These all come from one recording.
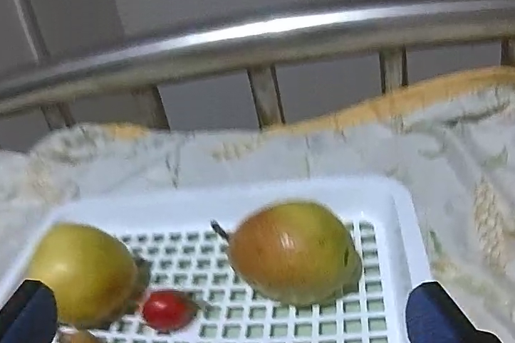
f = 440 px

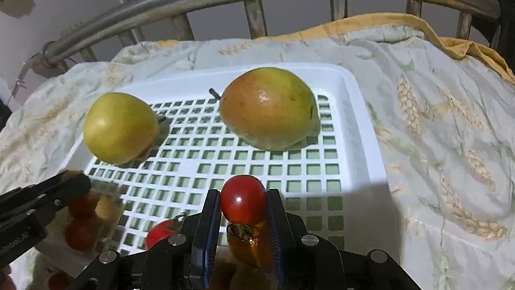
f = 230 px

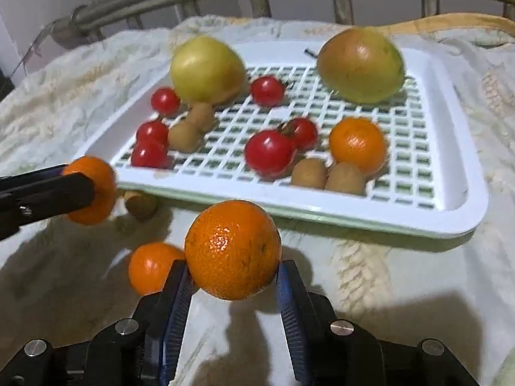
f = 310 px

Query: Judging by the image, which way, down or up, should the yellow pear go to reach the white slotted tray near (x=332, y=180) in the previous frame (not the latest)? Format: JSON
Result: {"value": "down"}
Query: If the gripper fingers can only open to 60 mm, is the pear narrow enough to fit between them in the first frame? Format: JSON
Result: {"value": false}
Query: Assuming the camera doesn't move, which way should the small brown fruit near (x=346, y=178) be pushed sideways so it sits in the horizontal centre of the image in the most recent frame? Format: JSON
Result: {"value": "left"}
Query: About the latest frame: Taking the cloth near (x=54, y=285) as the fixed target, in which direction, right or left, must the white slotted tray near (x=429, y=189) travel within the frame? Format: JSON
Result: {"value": "left"}
